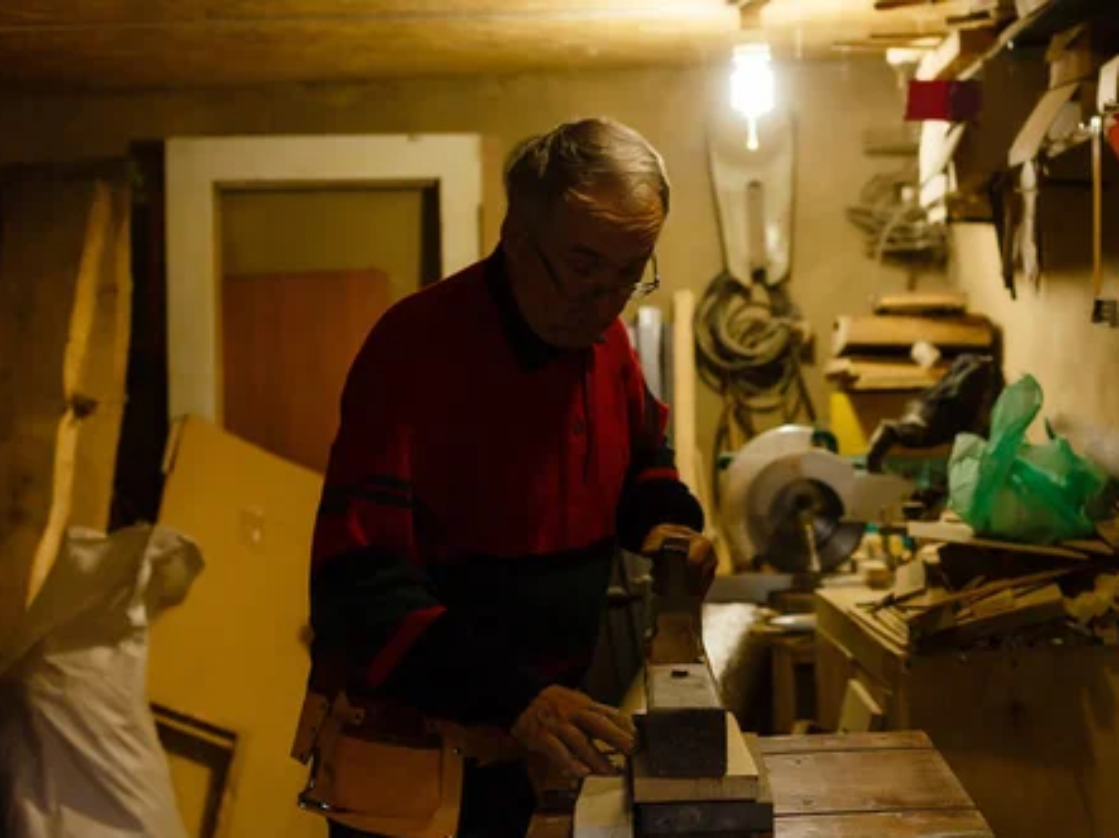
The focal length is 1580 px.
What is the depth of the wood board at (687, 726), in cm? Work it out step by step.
Edge pixels: (681, 663), (681, 778)
Real span ≈ 11.8 cm
Apparent span = 778 - 663 = 115 px
Distance from the camera = focal length · real span / apparent span = 1580 · 11.8 / 115 = 162.1 cm
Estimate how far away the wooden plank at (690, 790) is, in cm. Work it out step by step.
Edge pixels: (633, 774), (762, 771)
Real span ≈ 13.2 cm
Apparent span = √((762 - 633)² + (774 - 771)²) = 129 px
Distance from the camera = focal length · real span / apparent span = 1580 · 13.2 / 129 = 161.7 cm
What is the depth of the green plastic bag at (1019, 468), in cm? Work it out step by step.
Edge pixels: (1026, 374), (1026, 543)
Real span ≈ 30.7 cm
Apparent span = 543 - 374 = 169 px
Distance from the camera = focal length · real span / apparent span = 1580 · 30.7 / 169 = 287.0 cm
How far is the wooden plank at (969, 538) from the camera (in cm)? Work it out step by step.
Edge pixels: (906, 533), (1087, 555)
Real span ≈ 33.7 cm
Apparent span = √((1087 - 906)² + (555 - 533)²) = 182 px
Distance from the camera = focal length · real span / apparent span = 1580 · 33.7 / 182 = 292.6 cm
